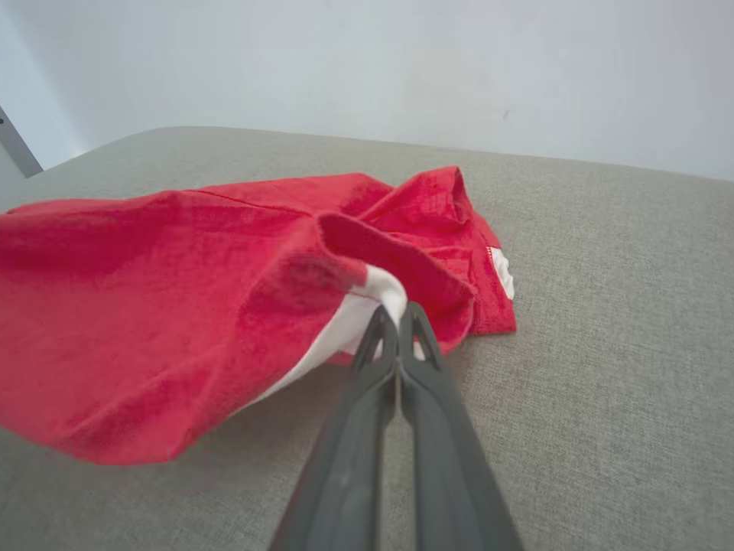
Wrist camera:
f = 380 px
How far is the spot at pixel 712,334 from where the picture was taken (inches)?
Around 6.3 inches
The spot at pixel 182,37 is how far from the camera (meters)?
Around 0.702 meters
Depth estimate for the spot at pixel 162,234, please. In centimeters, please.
Around 21.0 centimeters
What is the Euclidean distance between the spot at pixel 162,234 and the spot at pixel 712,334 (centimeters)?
Around 28.4 centimeters
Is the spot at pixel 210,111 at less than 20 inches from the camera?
No
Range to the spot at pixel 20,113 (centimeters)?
Around 96.3 centimeters
